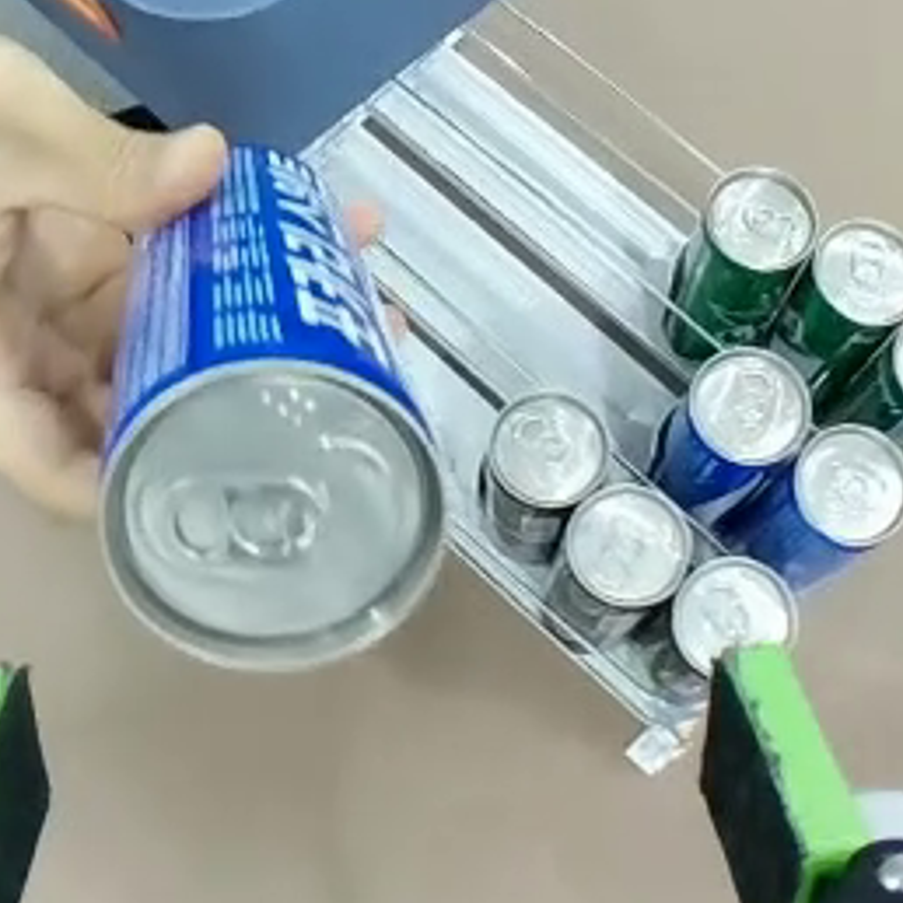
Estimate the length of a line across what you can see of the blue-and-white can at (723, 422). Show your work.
Real size ~ 4.8 cm
Opposite edges: (690, 389), (772, 471)
Apparent size = sqrt((772 - 690)**2 + (471 - 389)**2) = 116 px
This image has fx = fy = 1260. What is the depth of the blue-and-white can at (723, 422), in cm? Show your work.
Distance from the camera = focal length * real size / apparent size = 1260 * 4.8 / 116 = 52.1 cm
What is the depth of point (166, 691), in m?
0.60
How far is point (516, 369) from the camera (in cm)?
65.8
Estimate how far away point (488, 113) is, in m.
0.72
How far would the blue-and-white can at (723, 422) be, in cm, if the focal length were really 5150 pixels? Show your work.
Distance from the camera = focal length * real size / apparent size = 5150 * 4.8 / 116 = 213.1 cm
